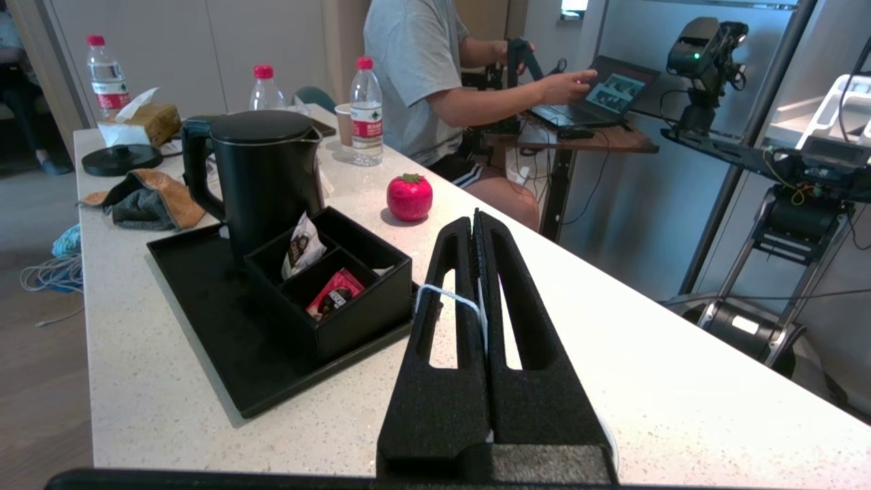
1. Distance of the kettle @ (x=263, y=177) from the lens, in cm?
51.3 centimetres
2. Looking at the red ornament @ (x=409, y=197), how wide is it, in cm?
7.4 centimetres
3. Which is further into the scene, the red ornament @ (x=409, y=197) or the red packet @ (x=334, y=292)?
the red ornament
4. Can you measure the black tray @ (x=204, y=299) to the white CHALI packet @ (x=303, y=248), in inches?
5.9 inches
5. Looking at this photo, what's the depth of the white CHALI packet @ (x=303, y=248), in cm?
50.3 centimetres
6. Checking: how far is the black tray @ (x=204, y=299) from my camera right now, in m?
0.535 metres
